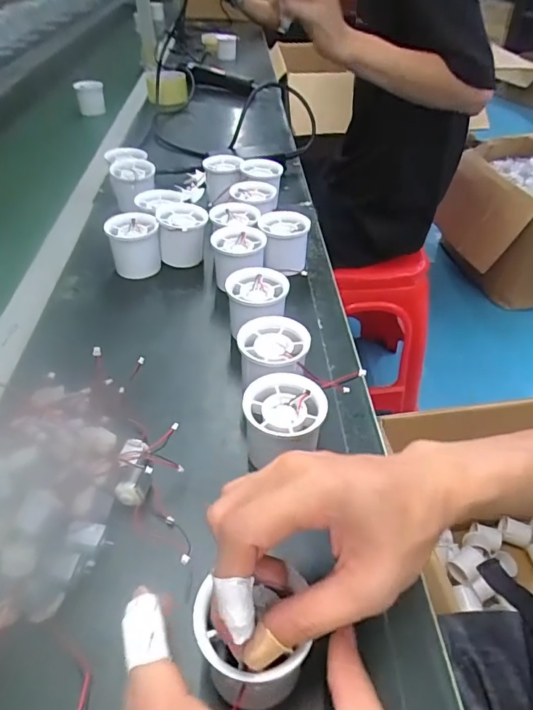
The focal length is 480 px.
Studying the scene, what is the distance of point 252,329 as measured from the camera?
396 mm

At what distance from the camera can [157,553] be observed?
303 millimetres

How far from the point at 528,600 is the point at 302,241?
40.4 cm

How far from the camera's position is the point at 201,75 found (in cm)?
110.5

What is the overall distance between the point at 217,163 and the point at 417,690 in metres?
0.619

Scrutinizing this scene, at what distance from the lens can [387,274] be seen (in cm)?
107.1

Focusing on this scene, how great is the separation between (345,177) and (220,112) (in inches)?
12.10

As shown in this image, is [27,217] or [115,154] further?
[27,217]

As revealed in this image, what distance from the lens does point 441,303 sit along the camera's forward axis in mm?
1756

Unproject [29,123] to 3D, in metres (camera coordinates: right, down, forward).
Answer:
(-0.453, -0.442, 0.924)

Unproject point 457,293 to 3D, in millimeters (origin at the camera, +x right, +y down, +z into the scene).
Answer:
(702, -225, 1772)

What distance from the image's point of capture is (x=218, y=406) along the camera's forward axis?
0.397 m

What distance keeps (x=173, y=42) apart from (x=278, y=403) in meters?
1.364

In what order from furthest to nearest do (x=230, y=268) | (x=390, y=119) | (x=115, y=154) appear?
(x=390, y=119), (x=115, y=154), (x=230, y=268)

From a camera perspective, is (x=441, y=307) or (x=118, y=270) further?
(x=441, y=307)

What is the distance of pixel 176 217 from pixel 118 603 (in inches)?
15.40

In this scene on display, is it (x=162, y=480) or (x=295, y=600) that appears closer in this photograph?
(x=295, y=600)

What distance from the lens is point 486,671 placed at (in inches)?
14.84

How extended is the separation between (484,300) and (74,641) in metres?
1.770

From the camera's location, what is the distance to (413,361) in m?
1.229

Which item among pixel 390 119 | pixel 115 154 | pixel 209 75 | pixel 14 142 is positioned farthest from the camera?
pixel 209 75

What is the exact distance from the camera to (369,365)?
1.576m

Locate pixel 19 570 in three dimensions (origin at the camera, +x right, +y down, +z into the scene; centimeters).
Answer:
(-14.4, 12.5, 28.1)
